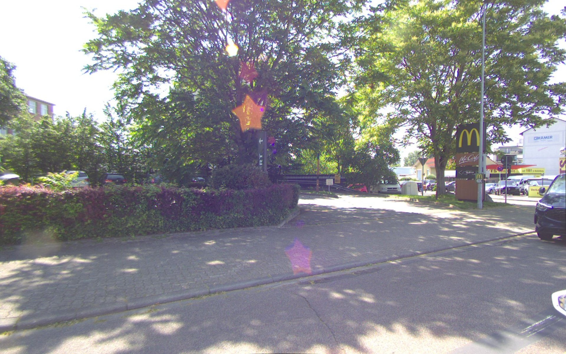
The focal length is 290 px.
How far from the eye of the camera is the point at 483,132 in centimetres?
1720

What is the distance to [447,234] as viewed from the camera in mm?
8208

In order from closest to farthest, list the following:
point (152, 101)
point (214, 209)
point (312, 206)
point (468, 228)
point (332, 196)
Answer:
point (214, 209), point (468, 228), point (152, 101), point (312, 206), point (332, 196)

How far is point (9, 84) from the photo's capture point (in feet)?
55.3

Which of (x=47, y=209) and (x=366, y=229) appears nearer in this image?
(x=47, y=209)

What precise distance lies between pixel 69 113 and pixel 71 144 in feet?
9.09

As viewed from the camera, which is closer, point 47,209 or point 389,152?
point 47,209

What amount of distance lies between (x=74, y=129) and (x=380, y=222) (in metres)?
28.5

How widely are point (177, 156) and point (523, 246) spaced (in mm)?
12280

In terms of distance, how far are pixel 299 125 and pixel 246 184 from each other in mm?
3075

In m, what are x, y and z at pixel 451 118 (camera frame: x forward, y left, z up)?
(18.57, -10.66, 3.74)

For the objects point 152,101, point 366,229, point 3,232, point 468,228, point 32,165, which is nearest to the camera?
point 3,232

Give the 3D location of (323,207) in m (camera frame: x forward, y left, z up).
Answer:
(13.39, -1.79, -1.25)

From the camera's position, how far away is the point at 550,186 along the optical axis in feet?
28.5

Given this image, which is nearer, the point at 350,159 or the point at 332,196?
the point at 332,196

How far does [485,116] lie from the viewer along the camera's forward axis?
18357 mm

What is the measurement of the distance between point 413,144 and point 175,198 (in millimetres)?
16385

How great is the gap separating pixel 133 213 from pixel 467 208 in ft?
46.4

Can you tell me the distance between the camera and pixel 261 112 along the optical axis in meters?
11.4

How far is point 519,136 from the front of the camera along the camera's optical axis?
69.4 meters

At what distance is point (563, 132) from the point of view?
63475 mm

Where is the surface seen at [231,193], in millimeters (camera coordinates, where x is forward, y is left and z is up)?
(7760, 1429, -380)

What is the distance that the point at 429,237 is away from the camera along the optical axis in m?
7.64
